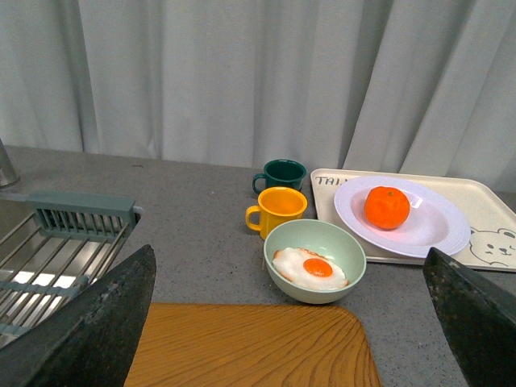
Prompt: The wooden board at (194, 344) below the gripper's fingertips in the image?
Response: yes

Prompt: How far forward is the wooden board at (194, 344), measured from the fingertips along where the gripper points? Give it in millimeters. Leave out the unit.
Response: 147

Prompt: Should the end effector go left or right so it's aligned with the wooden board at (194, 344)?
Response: left

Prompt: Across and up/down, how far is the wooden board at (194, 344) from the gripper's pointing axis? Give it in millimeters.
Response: left: 78 and down: 246

